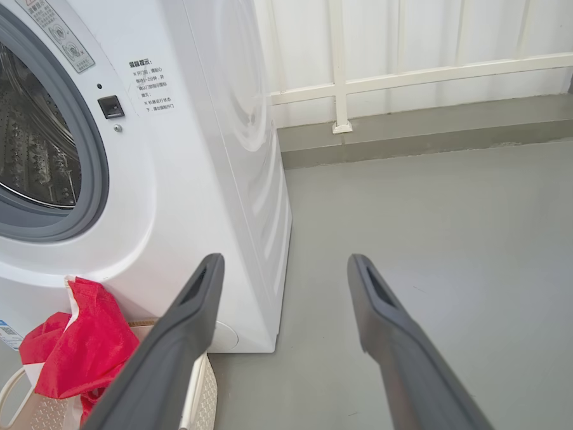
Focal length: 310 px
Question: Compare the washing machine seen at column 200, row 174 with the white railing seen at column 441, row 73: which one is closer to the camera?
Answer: The washing machine sits closer.

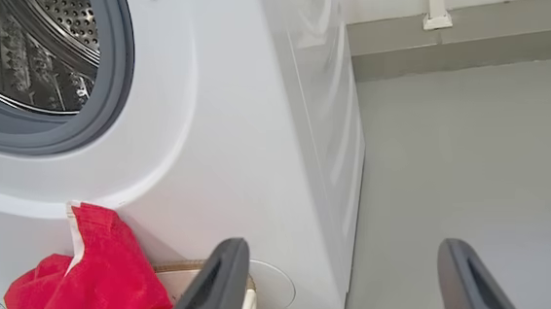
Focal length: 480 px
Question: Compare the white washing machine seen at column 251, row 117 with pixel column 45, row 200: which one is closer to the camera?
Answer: The white washing machine seen at column 251, row 117 sits closer.

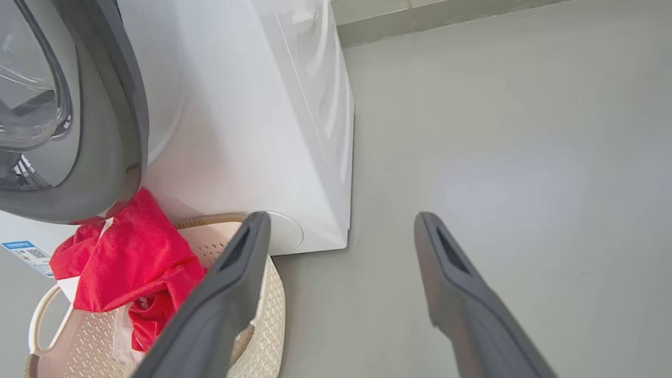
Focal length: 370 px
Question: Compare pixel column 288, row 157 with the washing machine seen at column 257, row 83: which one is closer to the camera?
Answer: The washing machine seen at column 257, row 83 sits closer.

